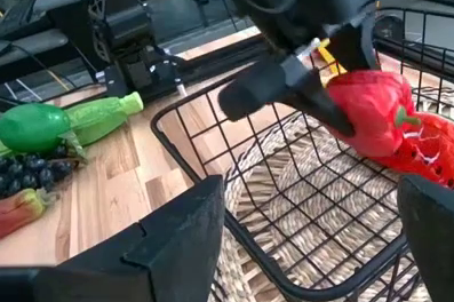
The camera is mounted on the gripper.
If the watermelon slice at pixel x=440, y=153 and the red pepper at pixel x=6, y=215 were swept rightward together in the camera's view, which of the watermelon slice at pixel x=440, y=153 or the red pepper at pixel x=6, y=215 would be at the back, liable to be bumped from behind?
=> The red pepper
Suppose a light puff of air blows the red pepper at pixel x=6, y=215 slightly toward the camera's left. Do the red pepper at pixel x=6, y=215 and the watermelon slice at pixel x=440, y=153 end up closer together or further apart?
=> Further apart
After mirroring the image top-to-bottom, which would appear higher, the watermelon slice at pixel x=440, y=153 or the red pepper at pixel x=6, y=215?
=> The red pepper
